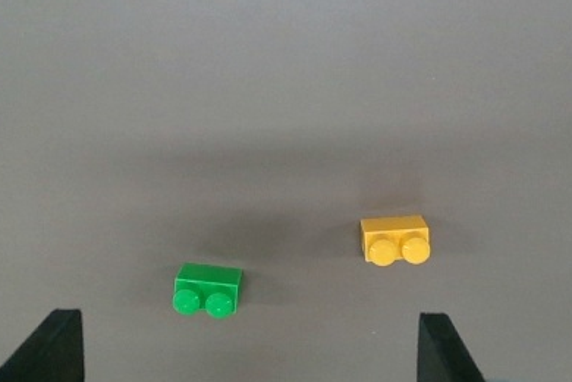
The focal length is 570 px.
Operator: If you flipped this picture across its horizontal axis, on which side of the green two-stud brick seen at <209, 290> would the yellow block seen at <395, 240> be: left or right?
Robot: right
Operator: Sorting detections by x ascending, would the yellow block seen at <395, 240> come before or after an object sitting exactly at the image centre?
Robot: after
